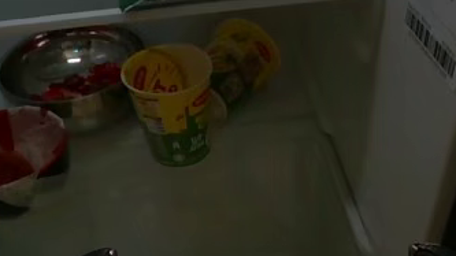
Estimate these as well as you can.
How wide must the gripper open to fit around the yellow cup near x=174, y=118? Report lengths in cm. 6.8
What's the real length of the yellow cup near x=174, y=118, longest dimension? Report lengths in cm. 12.0
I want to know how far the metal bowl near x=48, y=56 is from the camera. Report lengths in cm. 64.1
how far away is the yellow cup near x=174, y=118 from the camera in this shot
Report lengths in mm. 515
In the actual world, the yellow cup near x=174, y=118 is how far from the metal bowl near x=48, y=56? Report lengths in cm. 21.6
